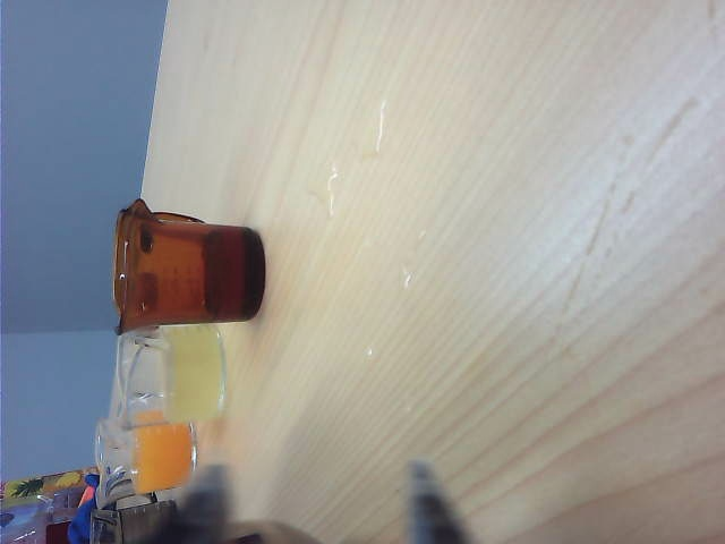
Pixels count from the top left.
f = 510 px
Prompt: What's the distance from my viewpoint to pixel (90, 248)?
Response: I'd estimate 218.0 cm.

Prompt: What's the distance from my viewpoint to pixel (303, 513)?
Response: I'd estimate 21.0 cm.

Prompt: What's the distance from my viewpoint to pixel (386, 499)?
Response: I'd estimate 15.6 cm.

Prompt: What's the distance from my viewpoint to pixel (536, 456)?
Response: I'd estimate 10.8 cm.

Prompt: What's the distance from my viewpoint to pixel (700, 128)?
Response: I'd estimate 8.1 cm.

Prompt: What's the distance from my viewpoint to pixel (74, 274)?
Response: I'd estimate 227.1 cm.

